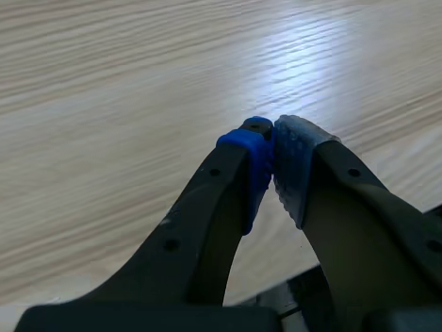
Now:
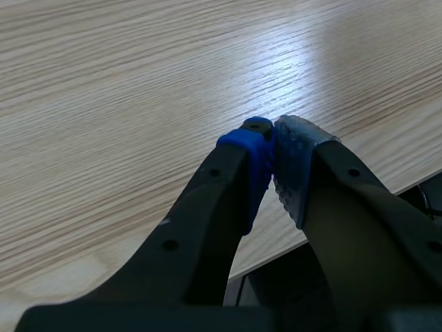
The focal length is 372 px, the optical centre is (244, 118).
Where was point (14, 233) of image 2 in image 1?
[93, 209]
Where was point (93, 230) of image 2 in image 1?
hidden
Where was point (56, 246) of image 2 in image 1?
[134, 224]
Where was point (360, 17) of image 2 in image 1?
[426, 10]
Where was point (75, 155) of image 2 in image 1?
[148, 135]
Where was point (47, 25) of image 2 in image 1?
[114, 4]
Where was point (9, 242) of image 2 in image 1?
[89, 218]
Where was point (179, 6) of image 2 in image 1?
out of view
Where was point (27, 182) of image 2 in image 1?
[103, 160]
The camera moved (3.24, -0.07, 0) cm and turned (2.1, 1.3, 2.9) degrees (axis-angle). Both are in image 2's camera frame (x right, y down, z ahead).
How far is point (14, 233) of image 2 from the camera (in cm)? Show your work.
Match in image 1: (93, 209)
Lens distortion: small
Without the rotation = (93, 209) rotated by (-2.1, -1.3, -2.9) degrees = (87, 232)
Parallax in x = 87 - 14 = 73 px
Pixels from centre = 87 - 244 = -157 px
Depth = (focal length * move right - pixels from centre * move ahead) / parallax = (372 * 3.24 - (-157) * 0) / 73 = (1205.28 - 0) / 73 = 1205.28 / 73 = 16.5 cm
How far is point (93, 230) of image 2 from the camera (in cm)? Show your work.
Match in image 1: hidden, so can't triangulate
Depth ≈ 16.6 cm
